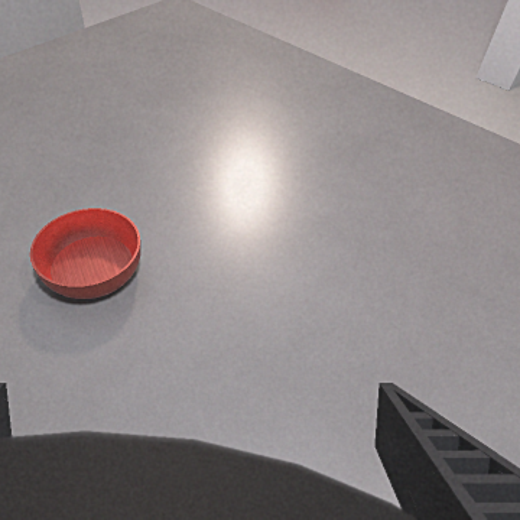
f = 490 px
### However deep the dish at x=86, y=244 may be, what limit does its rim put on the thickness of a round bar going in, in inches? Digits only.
2

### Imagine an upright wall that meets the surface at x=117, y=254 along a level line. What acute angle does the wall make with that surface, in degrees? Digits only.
90

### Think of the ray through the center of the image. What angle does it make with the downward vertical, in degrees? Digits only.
41

